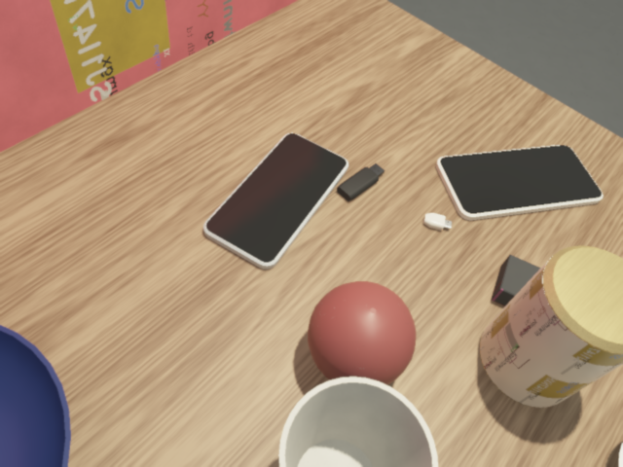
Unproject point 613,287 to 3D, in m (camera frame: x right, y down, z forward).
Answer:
(0.184, 0.033, 0.320)

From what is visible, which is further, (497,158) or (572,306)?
(497,158)

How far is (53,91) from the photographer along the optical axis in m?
0.462

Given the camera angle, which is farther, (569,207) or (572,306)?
(569,207)

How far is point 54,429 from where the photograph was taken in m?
0.313

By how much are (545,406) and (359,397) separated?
160 mm

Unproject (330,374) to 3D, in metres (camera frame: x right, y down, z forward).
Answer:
(0.012, 0.091, 0.341)

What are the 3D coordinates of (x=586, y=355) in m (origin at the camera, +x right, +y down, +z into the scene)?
(0.162, 0.072, 0.309)

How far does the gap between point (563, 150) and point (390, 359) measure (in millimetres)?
340

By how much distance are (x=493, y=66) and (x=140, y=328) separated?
49.4cm

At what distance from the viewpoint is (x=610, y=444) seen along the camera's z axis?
0.377 meters

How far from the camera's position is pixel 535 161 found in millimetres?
526

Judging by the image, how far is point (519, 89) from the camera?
604mm

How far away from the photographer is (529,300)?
33.5cm

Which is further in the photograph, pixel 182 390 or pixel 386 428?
pixel 182 390

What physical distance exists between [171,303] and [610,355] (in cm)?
29.4

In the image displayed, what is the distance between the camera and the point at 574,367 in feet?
1.057

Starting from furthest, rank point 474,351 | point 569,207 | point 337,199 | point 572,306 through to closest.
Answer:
point 569,207 > point 337,199 > point 474,351 > point 572,306

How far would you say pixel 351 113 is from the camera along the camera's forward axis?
0.545 meters

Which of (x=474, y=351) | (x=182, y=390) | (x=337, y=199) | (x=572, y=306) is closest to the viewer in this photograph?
(x=572, y=306)

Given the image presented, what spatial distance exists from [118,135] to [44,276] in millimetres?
155

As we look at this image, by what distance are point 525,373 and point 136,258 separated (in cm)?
29.9

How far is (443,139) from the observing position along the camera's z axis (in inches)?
21.22
